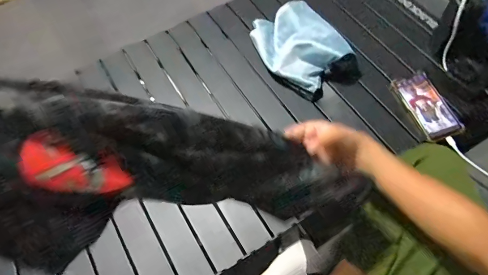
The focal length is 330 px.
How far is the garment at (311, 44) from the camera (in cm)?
74.2
